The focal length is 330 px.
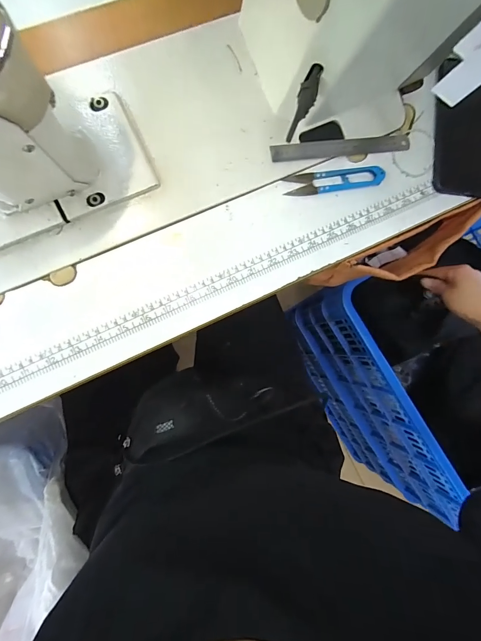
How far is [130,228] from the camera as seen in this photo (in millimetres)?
353

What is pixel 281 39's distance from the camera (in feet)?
1.121

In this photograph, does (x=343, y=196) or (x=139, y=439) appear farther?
(x=139, y=439)

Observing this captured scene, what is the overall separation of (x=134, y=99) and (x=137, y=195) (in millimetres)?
100

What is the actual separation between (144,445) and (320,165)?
0.404m

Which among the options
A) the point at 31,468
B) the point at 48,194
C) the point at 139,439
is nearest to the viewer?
the point at 48,194

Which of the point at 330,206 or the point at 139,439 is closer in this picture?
the point at 330,206

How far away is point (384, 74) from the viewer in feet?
1.239

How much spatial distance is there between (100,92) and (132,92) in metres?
0.032

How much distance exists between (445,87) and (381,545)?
382 millimetres

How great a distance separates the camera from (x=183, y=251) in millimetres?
359

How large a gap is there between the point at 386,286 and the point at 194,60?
409mm

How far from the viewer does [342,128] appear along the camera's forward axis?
0.384 metres

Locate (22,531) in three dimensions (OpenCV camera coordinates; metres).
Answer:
(-0.305, 0.295, 0.465)

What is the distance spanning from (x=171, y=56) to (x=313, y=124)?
0.167 metres

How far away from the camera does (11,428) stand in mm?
504

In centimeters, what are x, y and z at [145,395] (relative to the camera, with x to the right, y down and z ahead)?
(-13.4, 10.6, 46.9)

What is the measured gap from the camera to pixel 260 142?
0.370 meters

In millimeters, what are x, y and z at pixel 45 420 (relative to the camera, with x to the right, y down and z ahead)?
(-328, 168, 561)

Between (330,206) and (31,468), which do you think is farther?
(31,468)

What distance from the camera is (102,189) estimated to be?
0.335 m

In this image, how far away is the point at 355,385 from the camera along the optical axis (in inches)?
29.89

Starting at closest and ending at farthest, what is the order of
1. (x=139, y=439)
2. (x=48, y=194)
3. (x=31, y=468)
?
(x=48, y=194) < (x=139, y=439) < (x=31, y=468)
